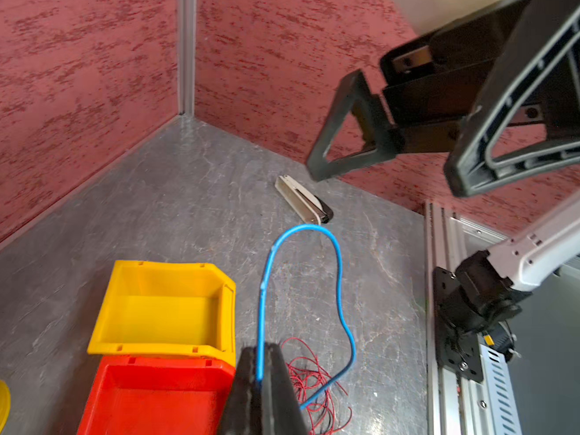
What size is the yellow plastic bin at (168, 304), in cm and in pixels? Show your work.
Real span ≈ 18.1 cm
Edge pixels: (102, 304), (234, 316)
Apparent span = √((234 − 102)² + (316 − 304)²) = 133 px
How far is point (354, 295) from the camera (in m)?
0.56
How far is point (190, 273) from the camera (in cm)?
44.5
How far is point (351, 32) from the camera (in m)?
0.65
